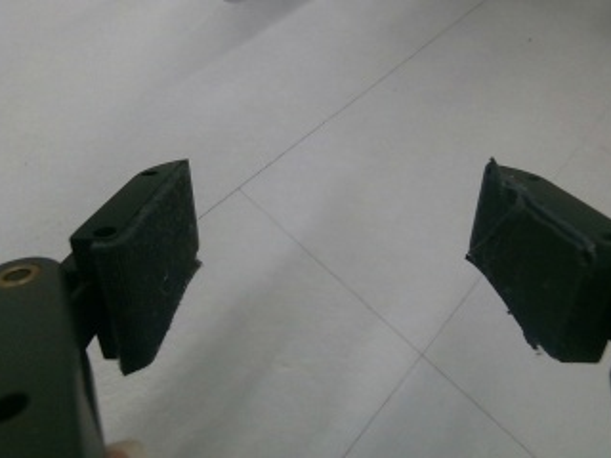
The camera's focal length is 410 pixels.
What is the depth value of the spot at (602, 161), in metres? Depth: 0.193 m.
how far apart the spot at (497, 325) and the spot at (29, 300)
Report lengths in metres. Estimated: 0.143 m.
Is the spot at (470, 168) at a shallower depth than the spot at (340, 436)? Yes or no? No.
what is distance between the spot at (457, 231) and the spot at (470, 168)
Report lengths in metres. 0.034 m or so.
What is the true 3D distance from the spot at (142, 325) to the spot at (340, 436), in metres? The distance is about 0.079 m.
Looking at this photo, what's the depth of the spot at (457, 231), in metres? 0.165 m or so.
Pick the farther one: the spot at (29, 300) or the spot at (497, 325). The spot at (497, 325) is deeper.
Give me the range from the camera to the spot at (142, 325). Report lengths in metres. Depth: 0.075 m.
